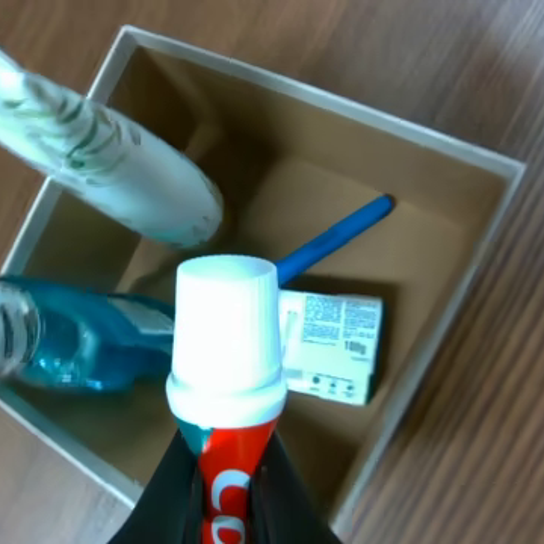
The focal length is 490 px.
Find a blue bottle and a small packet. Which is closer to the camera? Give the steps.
Blue bottle: at (50, 340), depth ≈ 18.0 cm
Small packet: at (334, 345), depth ≈ 25.5 cm
Compare the depths: 18.0 < 25.5
Answer: blue bottle
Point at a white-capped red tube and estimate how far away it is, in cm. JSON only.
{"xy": [227, 340], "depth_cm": 7.4}
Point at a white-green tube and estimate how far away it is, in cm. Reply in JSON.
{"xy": [95, 144], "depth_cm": 15.1}
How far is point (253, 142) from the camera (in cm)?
31.1
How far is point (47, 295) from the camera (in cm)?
19.3
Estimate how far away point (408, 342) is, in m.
0.271
